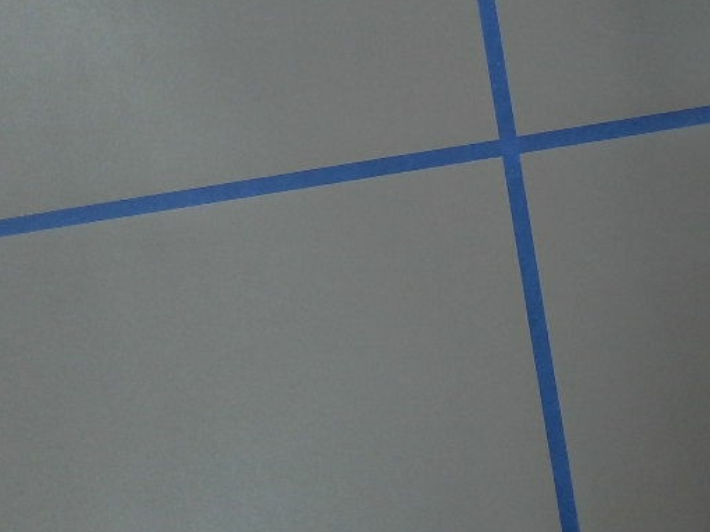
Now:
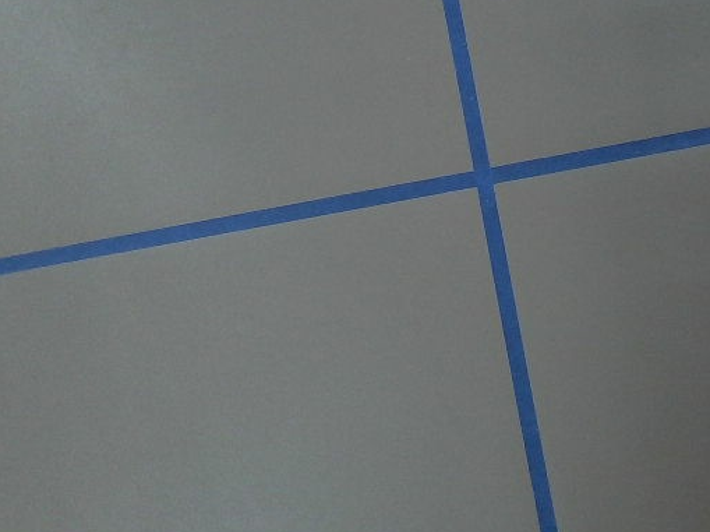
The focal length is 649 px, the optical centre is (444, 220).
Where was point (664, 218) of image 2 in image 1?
[698, 194]
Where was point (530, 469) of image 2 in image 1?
[551, 452]
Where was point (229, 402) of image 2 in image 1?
[238, 375]
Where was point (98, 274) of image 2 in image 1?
[104, 238]
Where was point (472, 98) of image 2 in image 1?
[499, 63]
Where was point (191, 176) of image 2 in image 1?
[204, 138]
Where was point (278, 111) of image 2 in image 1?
[295, 71]
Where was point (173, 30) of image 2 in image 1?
out of view
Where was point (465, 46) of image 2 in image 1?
[493, 8]
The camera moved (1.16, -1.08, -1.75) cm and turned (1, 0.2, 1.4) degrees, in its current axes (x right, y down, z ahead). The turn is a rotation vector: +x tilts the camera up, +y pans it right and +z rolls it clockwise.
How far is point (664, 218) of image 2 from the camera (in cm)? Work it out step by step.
In image 1: (698, 194)
Lens distortion: small
Without the rotation = (698, 194) rotated by (-1, -0.2, -1.4) degrees = (695, 199)
Parallax in x = 695 - 664 = 31 px
Pixels from centre = 695 - 444 = 251 px
Depth = (focal length * move right - pixels from centre * move ahead) / parallax = (649 * 1.16 - 251 * (-1.75)) / 31 = (752.84 - (-439.25)) / 31 = 1192.09 / 31 = 38.5 cm
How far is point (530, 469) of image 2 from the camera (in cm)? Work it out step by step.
In image 1: (551, 452)
Lens distortion: small
Without the rotation = (551, 452) rotated by (-1, -0.2, -1.4) degrees = (555, 462)
Parallax in x = 555 - 530 = 25 px
Pixels from centre = 555 - 444 = 111 px
Depth = (focal length * move right - pixels from centre * move ahead) / parallax = (649 * 1.16 - 111 * (-1.75)) / 25 = (752.84 - (-194.25)) / 25 = 947.09 / 25 = 37.9 cm
